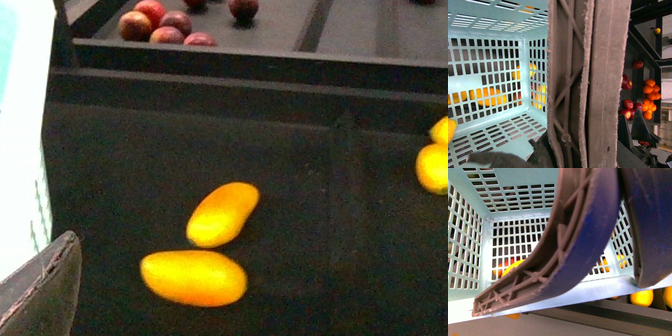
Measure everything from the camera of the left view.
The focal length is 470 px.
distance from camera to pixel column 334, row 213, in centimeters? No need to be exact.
63cm.
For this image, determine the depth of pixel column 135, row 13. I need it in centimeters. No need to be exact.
99cm.
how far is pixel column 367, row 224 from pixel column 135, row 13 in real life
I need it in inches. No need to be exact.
26in.
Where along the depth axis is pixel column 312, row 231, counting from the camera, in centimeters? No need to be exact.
62cm.
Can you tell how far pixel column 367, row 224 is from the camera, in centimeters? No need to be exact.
62cm.
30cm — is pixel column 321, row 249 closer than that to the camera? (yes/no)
No.
